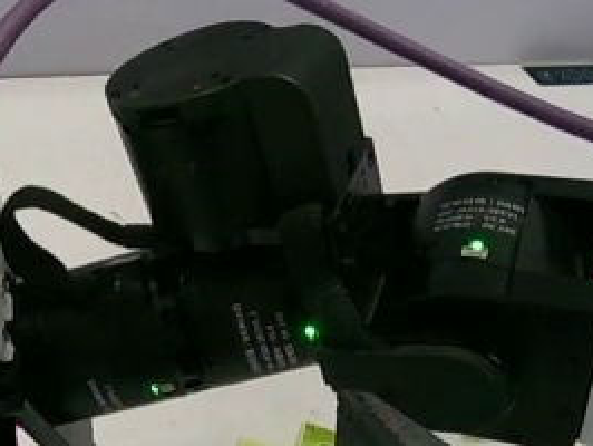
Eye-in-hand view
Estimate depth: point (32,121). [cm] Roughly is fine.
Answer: 66
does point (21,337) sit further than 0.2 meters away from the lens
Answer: yes
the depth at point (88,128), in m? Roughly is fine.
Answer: 0.67
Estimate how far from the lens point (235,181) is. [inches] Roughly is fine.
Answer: 10
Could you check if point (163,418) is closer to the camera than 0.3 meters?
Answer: no
